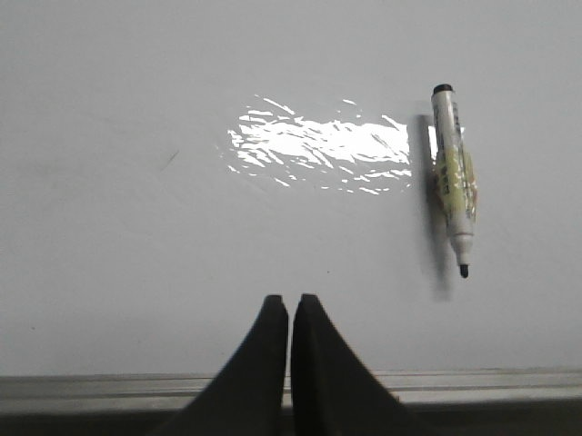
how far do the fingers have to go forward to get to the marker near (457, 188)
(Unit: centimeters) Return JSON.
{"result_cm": 15.7}
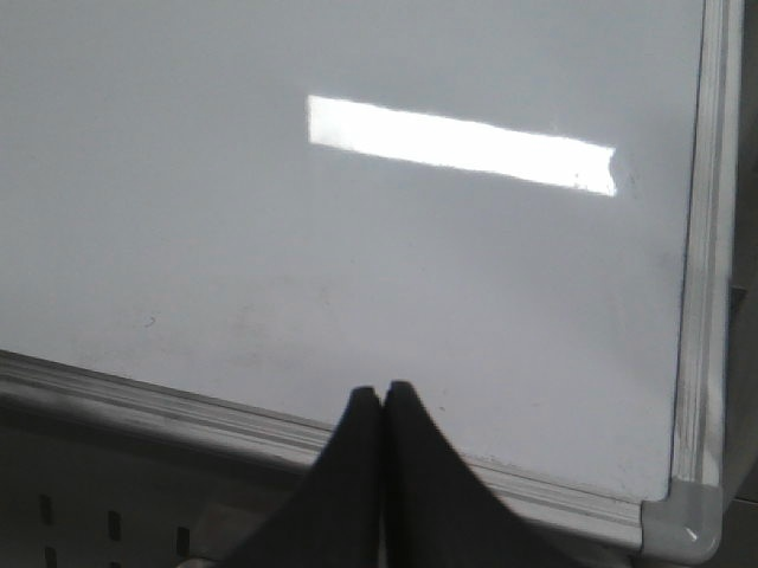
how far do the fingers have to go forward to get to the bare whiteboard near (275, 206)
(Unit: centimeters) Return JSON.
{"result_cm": 15.6}
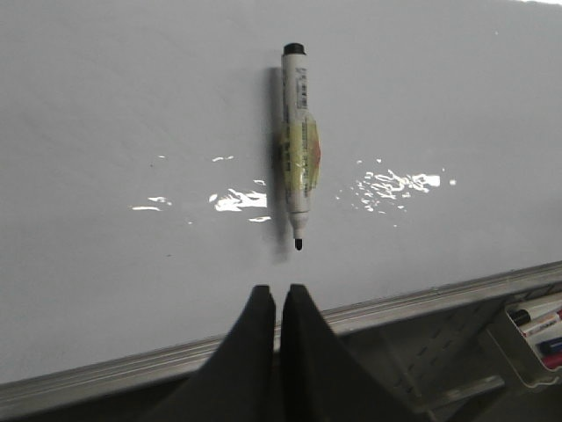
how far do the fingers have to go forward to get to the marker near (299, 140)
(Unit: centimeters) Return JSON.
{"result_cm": 16.8}
